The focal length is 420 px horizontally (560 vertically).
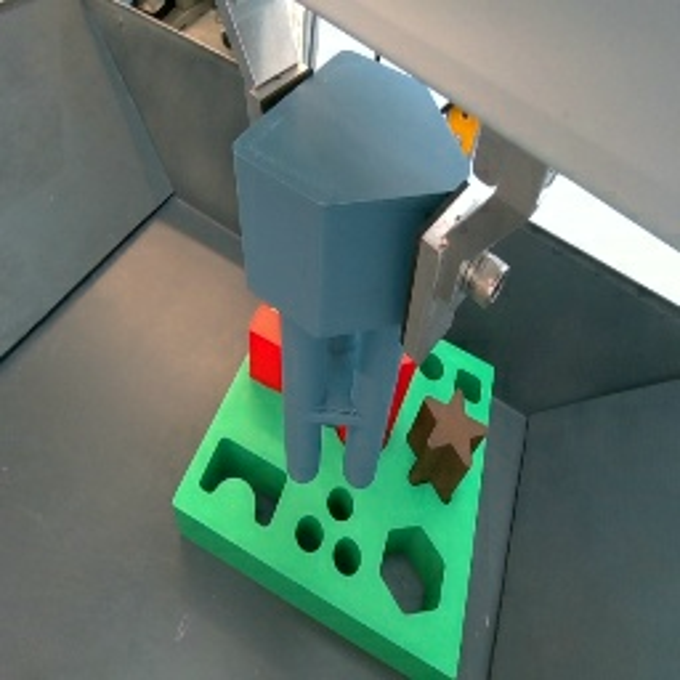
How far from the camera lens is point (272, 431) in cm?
35.9

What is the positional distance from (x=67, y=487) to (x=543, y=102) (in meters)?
0.414

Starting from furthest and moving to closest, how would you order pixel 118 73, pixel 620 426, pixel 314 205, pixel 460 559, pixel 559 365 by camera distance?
pixel 118 73, pixel 559 365, pixel 620 426, pixel 460 559, pixel 314 205

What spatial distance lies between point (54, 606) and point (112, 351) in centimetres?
18.4

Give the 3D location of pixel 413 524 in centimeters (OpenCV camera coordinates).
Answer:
(6.6, 11.3, 33.9)

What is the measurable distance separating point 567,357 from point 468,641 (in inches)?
9.15

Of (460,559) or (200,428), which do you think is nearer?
(460,559)

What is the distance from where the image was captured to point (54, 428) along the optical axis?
1.249ft

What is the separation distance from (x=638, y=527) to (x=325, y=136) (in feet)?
1.174

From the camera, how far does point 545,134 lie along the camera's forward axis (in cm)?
6.7

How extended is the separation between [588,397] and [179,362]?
431 mm

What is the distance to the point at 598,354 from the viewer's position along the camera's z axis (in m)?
0.410

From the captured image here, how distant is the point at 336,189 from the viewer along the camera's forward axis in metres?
0.117

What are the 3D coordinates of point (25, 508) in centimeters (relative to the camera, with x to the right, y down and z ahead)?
(-25.8, 10.6, 34.4)

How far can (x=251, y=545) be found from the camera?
31.1cm

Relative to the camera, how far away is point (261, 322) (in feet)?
1.143

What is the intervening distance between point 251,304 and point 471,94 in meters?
0.434

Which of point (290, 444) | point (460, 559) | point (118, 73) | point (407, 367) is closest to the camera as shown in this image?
point (290, 444)

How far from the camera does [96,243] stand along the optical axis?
476 millimetres

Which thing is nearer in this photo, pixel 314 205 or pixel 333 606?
pixel 314 205

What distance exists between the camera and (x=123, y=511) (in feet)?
1.168

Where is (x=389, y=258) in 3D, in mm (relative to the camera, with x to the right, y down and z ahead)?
(18, -19, 130)

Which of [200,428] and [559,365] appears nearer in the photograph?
[200,428]
